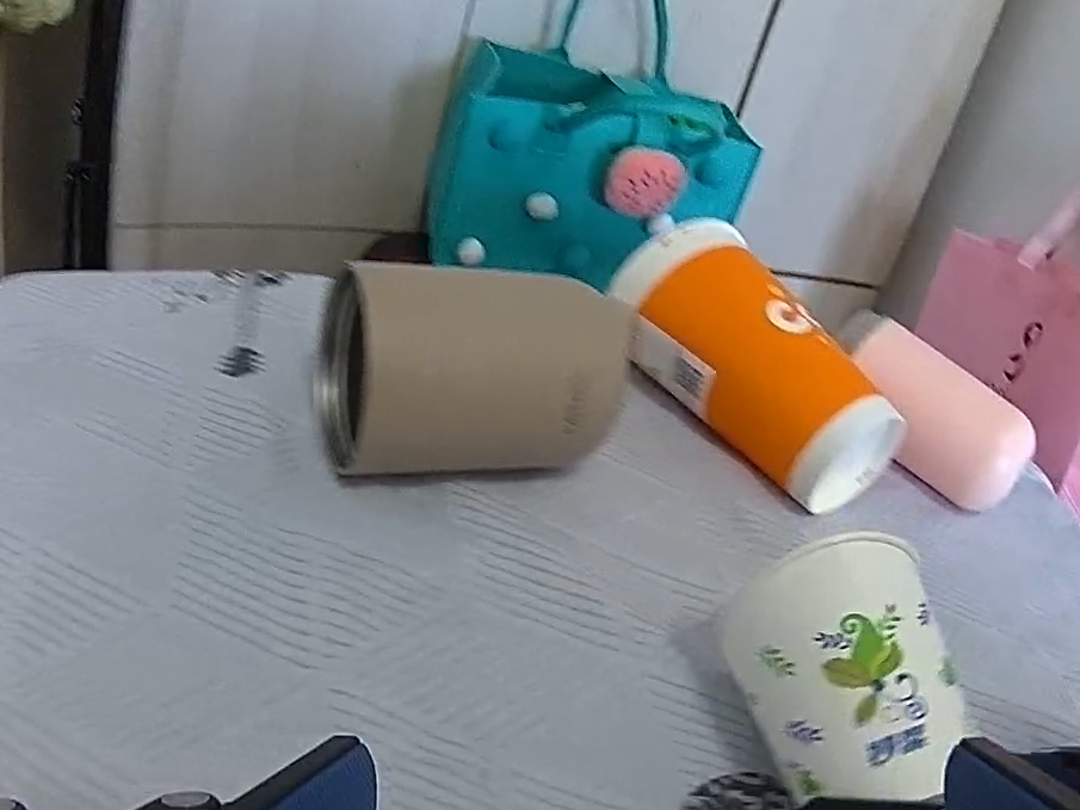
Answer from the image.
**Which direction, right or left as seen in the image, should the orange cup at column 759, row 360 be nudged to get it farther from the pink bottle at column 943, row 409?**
left

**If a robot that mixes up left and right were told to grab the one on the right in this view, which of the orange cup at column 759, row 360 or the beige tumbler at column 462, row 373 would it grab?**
the beige tumbler

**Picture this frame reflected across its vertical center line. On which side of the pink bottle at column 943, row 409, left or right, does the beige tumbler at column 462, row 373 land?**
right

